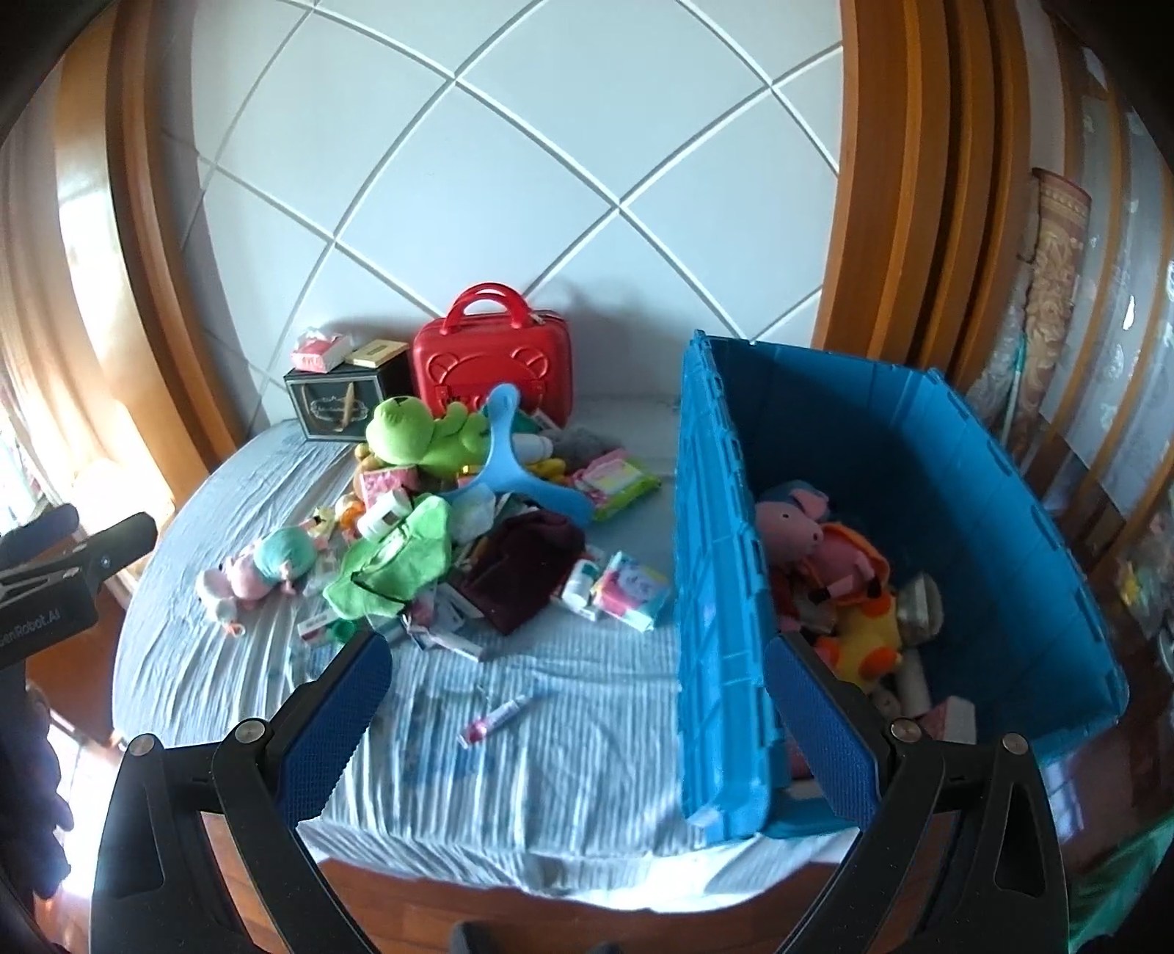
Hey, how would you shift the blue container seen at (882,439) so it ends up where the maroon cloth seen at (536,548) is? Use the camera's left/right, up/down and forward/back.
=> left 21.9 inches, down 6.4 inches, back 1.2 inches
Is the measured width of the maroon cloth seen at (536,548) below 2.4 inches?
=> no
